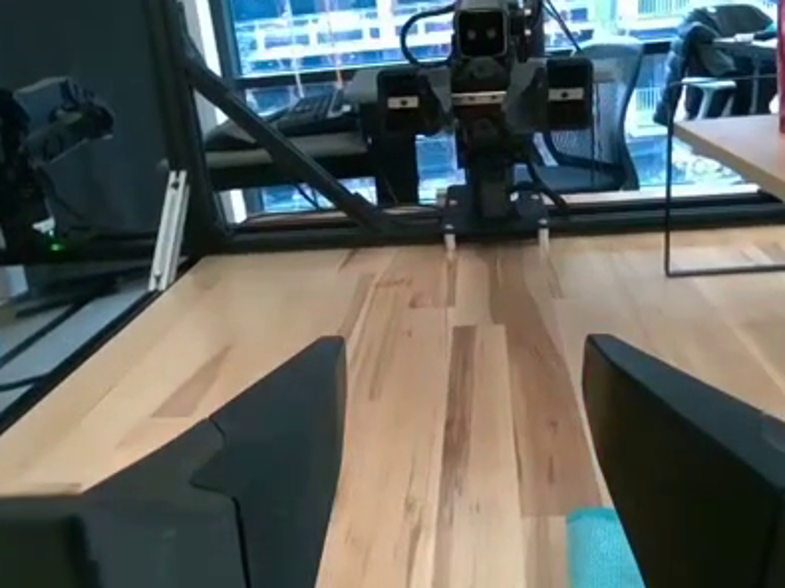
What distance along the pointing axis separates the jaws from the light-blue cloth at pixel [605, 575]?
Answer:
It's 122 mm.
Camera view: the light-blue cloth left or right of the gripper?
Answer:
Going by the photo, right.
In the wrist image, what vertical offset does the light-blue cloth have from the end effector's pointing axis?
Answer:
181 mm down in the wrist view.
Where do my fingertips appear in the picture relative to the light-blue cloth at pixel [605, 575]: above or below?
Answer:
In the picture, the fingertips are above the light-blue cloth at pixel [605, 575].
